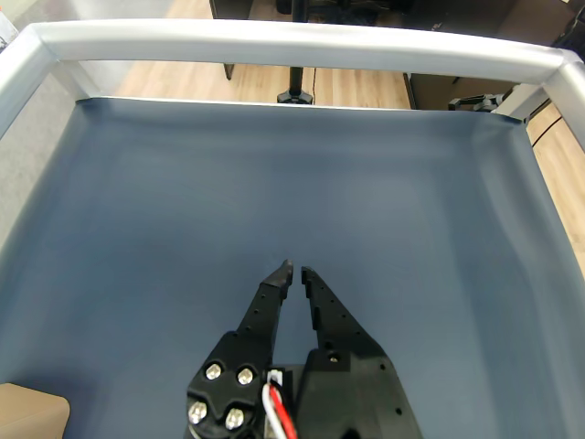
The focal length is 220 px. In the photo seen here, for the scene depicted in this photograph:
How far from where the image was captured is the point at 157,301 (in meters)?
0.227

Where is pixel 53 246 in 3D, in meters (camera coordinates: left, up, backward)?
(0.258, -0.030, -0.248)

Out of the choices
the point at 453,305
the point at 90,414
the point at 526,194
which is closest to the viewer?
the point at 90,414

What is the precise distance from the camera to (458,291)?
0.238 m

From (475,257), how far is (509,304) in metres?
0.054

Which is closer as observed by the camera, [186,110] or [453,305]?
[453,305]

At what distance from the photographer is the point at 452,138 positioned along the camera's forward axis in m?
0.323

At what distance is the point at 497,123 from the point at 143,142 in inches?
20.17

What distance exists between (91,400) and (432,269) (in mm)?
349

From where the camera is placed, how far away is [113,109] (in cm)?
33.1

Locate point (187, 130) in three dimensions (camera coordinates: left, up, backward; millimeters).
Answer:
(140, 126, -319)

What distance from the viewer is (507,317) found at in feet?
0.747

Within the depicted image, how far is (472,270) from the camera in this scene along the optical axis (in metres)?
0.248

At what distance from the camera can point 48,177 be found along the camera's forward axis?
0.282 m

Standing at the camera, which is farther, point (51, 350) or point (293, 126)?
point (293, 126)

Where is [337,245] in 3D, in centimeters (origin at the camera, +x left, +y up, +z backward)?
(-5.9, -3.0, -25.8)

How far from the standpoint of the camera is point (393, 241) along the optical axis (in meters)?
0.261

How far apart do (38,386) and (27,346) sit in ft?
0.128

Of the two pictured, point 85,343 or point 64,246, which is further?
point 64,246

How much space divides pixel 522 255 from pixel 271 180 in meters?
0.307

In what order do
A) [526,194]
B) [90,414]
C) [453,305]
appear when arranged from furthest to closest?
[526,194]
[453,305]
[90,414]

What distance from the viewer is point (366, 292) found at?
0.236 m

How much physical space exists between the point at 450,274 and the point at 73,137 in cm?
50.6
